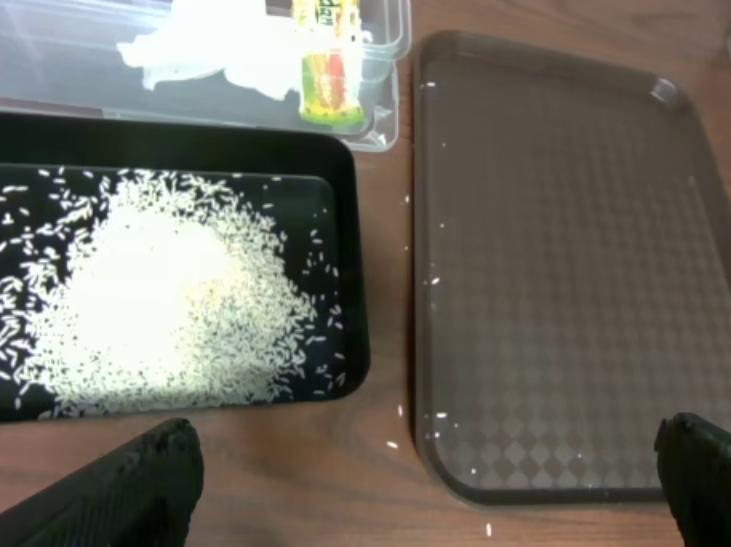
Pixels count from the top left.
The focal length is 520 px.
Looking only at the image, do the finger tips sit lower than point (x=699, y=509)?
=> No.
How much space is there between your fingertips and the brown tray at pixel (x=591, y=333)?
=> Around 0.327 meters to the brown tray at pixel (x=591, y=333).
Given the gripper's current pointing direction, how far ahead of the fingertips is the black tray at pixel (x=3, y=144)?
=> That'd be 0.255 meters.
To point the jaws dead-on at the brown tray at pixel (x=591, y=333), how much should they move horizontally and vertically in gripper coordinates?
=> To line the gripper up with the brown tray at pixel (x=591, y=333) in its own frame, it should move 0.126 meters right and 0.152 meters down.
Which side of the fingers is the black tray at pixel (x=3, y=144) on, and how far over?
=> Probably 0.269 meters left.
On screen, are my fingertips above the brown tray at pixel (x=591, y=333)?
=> No.
